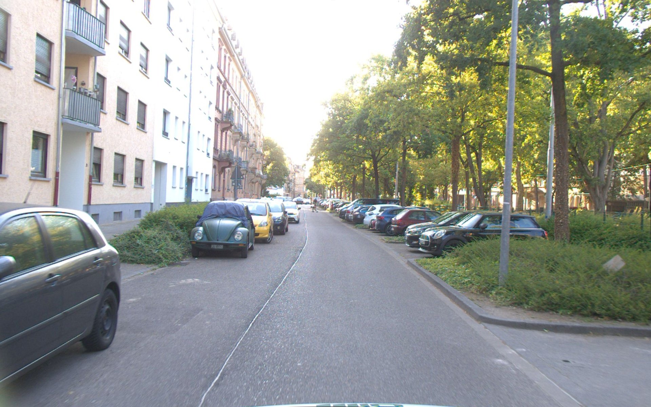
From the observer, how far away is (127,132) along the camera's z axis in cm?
2503

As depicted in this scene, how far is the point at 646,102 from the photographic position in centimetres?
2963

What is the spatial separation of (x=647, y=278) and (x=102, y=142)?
19561 mm

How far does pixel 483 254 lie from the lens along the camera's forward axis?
1162cm

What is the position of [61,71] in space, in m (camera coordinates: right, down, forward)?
(-8.60, -3.92, 17.50)

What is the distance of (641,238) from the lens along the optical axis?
64.6 ft

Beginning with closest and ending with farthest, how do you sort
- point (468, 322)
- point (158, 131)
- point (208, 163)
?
point (468, 322)
point (158, 131)
point (208, 163)

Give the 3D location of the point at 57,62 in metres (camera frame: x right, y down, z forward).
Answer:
(-8.56, -4.10, 17.15)

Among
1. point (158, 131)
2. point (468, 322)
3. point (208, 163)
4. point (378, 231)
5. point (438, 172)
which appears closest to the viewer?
point (468, 322)

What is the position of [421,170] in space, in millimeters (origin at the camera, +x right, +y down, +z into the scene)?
(10479, -3219, 63158)

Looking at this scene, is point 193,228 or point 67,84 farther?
point 67,84

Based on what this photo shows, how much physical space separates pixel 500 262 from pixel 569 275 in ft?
5.80

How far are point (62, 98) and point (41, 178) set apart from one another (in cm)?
266

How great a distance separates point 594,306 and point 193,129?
3602 cm

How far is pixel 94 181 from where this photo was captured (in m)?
21.4

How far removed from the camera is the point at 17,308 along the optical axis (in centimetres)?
387

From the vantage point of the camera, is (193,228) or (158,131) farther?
(158,131)

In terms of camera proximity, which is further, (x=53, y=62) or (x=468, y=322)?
(x=53, y=62)

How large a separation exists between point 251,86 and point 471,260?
67313 mm

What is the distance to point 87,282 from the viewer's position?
506cm

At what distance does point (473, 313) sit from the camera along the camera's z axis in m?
7.85

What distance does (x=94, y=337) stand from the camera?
540cm

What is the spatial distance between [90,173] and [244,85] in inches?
2091
